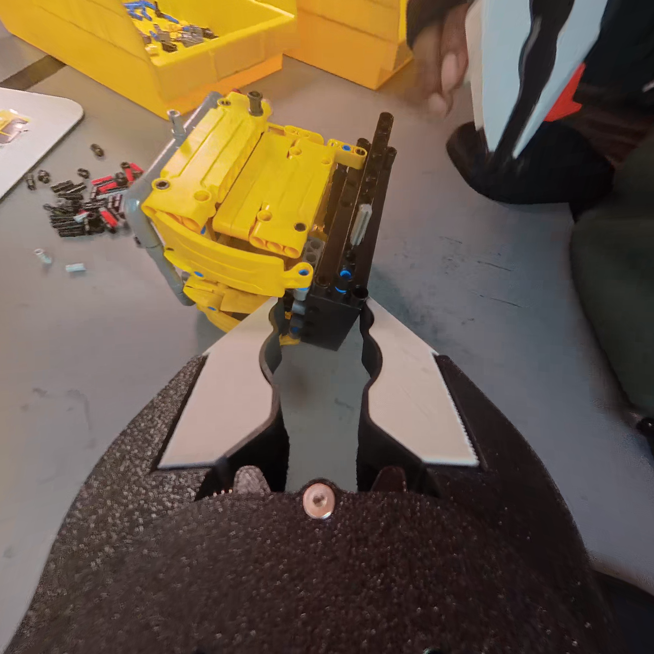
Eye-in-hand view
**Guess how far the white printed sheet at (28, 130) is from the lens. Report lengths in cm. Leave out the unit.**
24.9

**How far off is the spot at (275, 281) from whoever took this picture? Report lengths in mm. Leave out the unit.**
110

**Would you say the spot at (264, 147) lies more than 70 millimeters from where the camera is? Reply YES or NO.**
YES

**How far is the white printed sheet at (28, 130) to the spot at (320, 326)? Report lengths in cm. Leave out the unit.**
33.9

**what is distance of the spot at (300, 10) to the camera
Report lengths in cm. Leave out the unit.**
33.5

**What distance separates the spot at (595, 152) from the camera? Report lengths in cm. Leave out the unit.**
31.3

